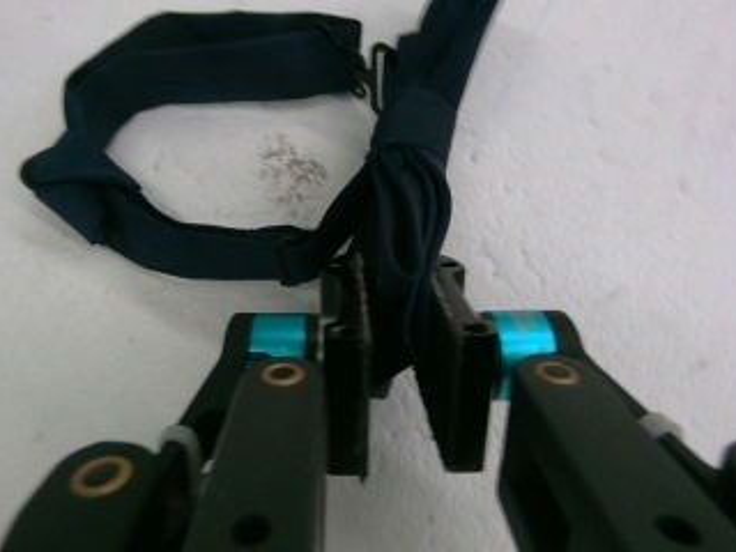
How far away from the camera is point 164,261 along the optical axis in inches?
4.65

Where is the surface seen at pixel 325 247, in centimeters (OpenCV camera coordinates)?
(-0.9, -0.6, 10.0)

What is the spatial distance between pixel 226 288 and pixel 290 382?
6.3cm

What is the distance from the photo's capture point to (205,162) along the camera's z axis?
13.4cm

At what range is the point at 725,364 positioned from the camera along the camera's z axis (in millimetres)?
134

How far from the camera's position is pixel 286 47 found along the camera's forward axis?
0.425ft

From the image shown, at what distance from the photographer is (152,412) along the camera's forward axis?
0.112 m

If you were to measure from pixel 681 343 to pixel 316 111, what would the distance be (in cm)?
11.6

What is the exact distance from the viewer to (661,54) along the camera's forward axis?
166 millimetres

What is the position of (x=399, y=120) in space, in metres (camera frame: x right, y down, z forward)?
(0.006, -0.030, 0.096)

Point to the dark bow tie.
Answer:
(387,217)

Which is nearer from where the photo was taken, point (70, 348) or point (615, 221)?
point (70, 348)

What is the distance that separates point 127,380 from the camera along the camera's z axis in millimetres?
113

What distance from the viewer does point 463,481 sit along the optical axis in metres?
0.116

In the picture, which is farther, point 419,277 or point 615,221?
point 615,221

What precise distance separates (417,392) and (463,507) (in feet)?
0.089

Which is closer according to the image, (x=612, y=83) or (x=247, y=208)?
(x=247, y=208)
